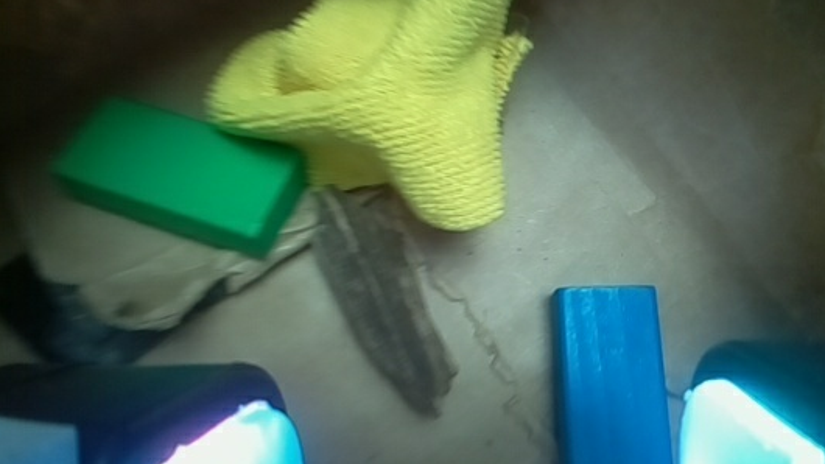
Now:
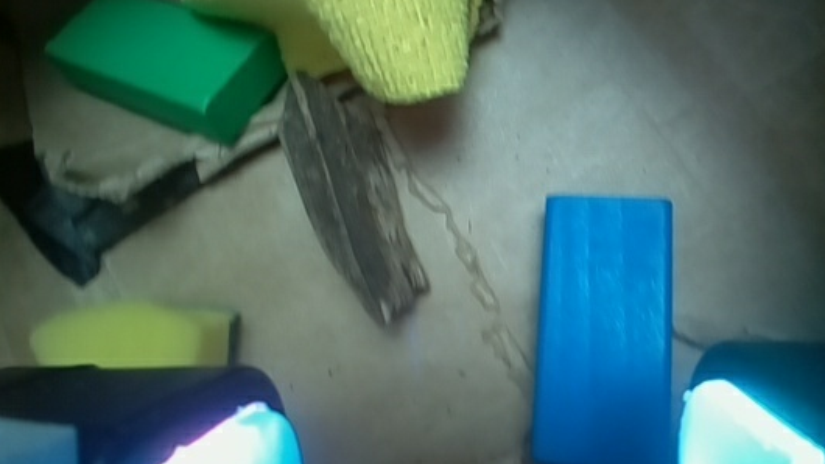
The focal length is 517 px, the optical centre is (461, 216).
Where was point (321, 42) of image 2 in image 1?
[361, 166]
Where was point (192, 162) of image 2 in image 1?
[225, 278]
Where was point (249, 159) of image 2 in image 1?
[277, 267]
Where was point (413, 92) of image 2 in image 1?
[469, 222]
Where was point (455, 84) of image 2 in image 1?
[500, 212]
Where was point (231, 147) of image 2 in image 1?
[262, 259]
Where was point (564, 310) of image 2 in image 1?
[583, 384]
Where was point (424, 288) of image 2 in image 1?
[454, 373]
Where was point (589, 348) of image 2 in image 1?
[605, 412]
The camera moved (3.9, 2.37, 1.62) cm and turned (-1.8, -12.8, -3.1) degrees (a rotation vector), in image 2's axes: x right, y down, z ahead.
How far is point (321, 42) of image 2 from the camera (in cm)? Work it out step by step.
In image 1: (361, 166)
Lens distortion: small
With the camera's turn undone = (361, 166) rotated by (1.8, 12.8, 3.1) degrees = (481, 148)
Disparity in x = 481 - 321 = 160 px
Pixels from centre = 481 - 461 = 20 px
Depth = (focal length * move right - pixels from centre * move ahead) / disparity = (517 * 3.9 - 20 * 1.62) / 160 = (2016.3 - 32.4) / 160 = 1983.9 / 160 = 12.4 cm
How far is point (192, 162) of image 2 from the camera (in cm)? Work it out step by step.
In image 1: (225, 278)
Lens distortion: small
With the camera's turn undone = (225, 278) rotated by (1.8, 12.8, 3.1) degrees = (352, 249)
Disparity in x = 352 - 192 = 160 px
Pixels from centre = 352 - 461 = -109 px
Depth = (focal length * move right - pixels from centre * move ahead) / disparity = (517 * 3.9 - (-109) * 1.62) / 160 = (2016.3 - (-176.58)) / 160 = 2192.88 / 160 = 13.7 cm
